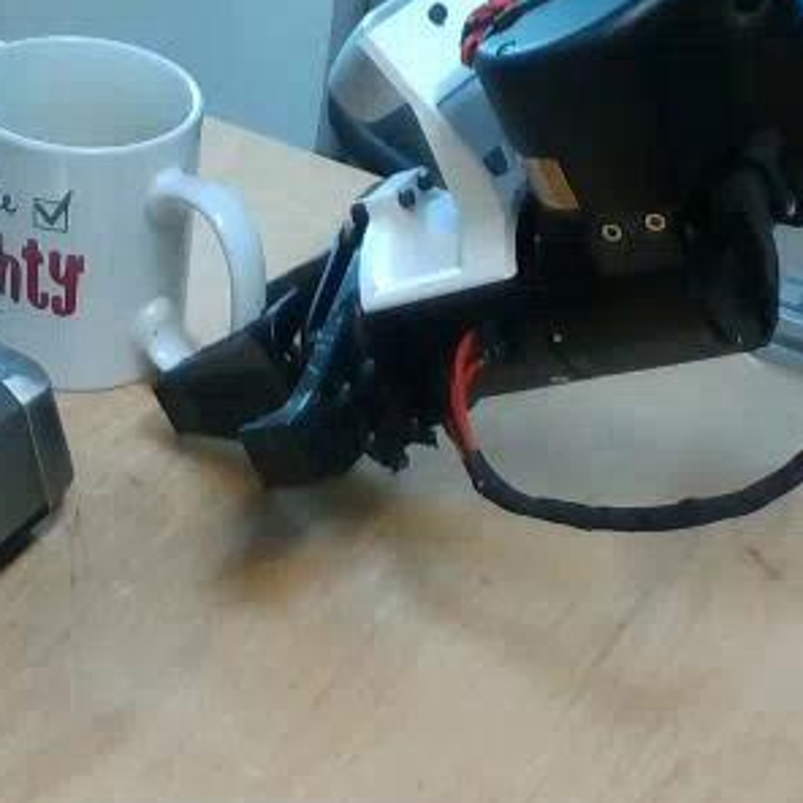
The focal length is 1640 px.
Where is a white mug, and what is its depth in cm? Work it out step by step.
Position in the image: (85, 259)
Opposite edges: (105, 42), (117, 383)
Size in the image = √((117 - 105)² + (383 - 42)²) = 341 px
Actual size ≈ 11.7 cm
Depth = focal length × actual size / size in the image = 1640 × 11.7 / 341 = 56.3 cm
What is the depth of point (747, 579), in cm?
52.4
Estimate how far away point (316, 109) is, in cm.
151.0
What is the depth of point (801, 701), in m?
0.483
